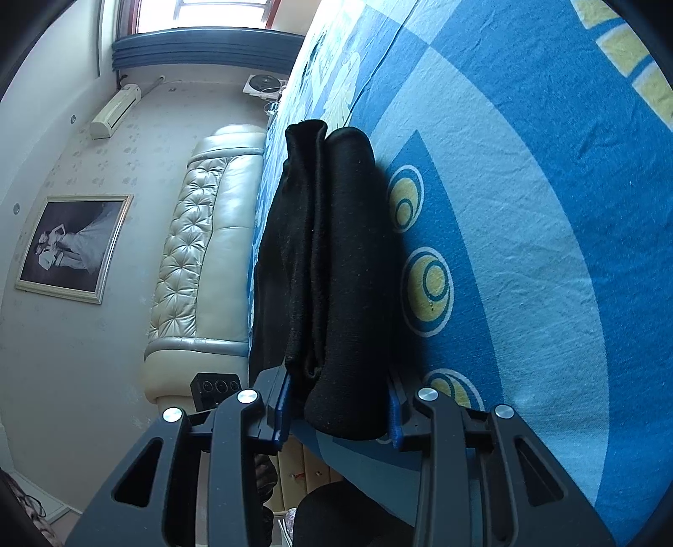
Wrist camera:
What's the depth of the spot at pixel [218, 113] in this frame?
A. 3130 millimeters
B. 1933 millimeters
B
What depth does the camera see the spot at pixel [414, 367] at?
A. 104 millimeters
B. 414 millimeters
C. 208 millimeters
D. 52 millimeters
A
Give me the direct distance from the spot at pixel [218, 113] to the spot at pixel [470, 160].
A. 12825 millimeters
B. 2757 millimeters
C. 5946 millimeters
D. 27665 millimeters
B
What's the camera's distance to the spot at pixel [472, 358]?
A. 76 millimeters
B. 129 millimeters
A
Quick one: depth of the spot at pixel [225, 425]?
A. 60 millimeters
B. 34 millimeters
A
